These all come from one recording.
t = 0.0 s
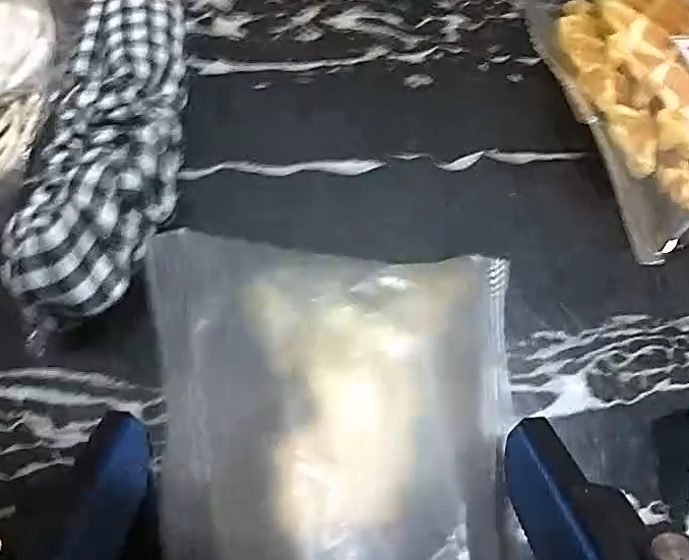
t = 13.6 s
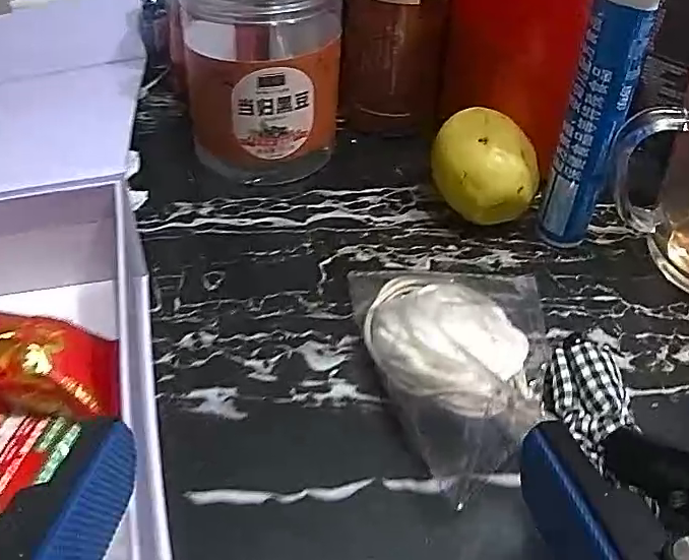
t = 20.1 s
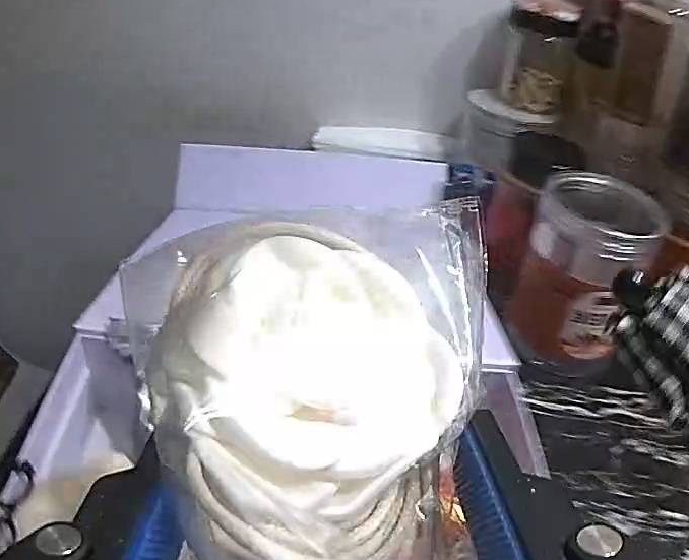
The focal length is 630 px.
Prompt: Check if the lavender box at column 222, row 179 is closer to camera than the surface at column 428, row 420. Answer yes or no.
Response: no

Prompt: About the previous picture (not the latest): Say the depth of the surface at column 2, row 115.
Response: about 31 cm

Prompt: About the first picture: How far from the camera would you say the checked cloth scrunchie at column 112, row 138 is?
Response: about 12 cm

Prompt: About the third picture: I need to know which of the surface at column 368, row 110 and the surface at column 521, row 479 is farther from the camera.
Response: the surface at column 368, row 110

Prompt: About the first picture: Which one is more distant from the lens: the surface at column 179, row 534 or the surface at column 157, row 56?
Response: the surface at column 157, row 56

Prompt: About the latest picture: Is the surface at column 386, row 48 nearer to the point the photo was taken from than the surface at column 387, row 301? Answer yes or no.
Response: no

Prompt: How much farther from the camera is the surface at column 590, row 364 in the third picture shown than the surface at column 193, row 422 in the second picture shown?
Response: 15 cm

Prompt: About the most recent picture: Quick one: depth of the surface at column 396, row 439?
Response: about 11 cm

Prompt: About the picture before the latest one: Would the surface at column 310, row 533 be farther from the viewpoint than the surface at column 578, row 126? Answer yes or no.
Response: no

